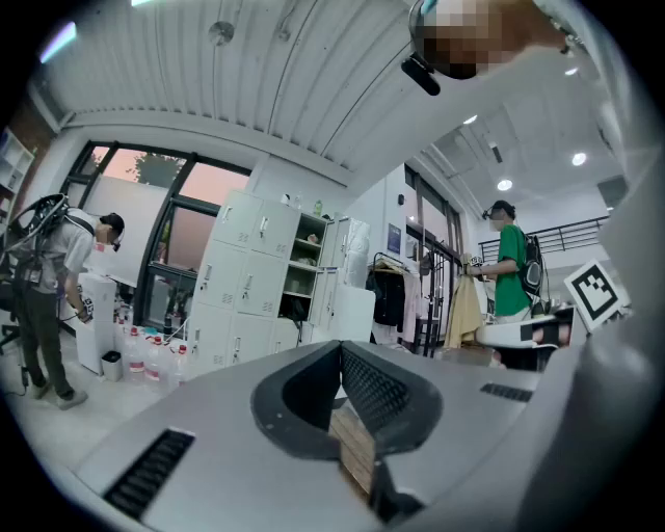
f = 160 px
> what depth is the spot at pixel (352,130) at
around 1.38 meters
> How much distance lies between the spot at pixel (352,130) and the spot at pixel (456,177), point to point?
around 4.22 meters
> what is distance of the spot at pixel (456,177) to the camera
around 3.56 meters
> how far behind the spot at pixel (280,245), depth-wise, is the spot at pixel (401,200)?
around 1.34 meters
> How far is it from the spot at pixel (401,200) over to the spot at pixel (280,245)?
around 2.30 meters
